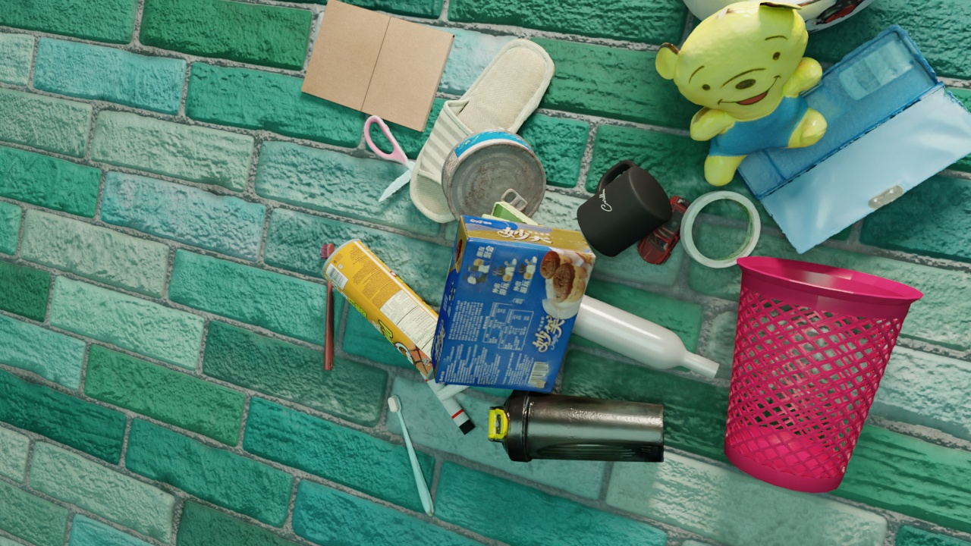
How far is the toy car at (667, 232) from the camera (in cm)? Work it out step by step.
Edges: (688, 201), (645, 261)
True size across the line of sight: about 9.3 cm
Apparent size = sqrt((688 - 645)^2 + (261 - 201)^2) = 74 px
Focal length: about 700 px
Distance from the camera = focal length * true size / apparent size = 700 * 9.3 / 74 = 88.0 cm
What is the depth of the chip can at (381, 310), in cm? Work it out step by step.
Edges: (329, 244), (329, 367)
True size across the line of sight: about 17.3 cm
Apparent size = 367 - 244 = 123 px
Distance from the camera = focal length * true size / apparent size = 700 * 17.3 / 123 = 98.5 cm
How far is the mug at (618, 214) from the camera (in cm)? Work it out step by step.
Edges: (582, 234), (658, 182)
True size across the line of sight: about 11.4 cm
Apparent size = sqrt((658 - 582)^2 + (234 - 182)^2) = 92 px
Distance from the camera = focal length * true size / apparent size = 700 * 11.4 / 92 = 86.7 cm
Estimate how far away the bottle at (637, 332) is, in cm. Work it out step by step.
Edges: (577, 312), (717, 373)
True size across the line of sight: about 19.2 cm
Apparent size = sqrt((717 - 577)^2 + (373 - 312)^2) = 153 px
Distance from the camera = focal length * true size / apparent size = 700 * 19.2 / 153 = 87.8 cm
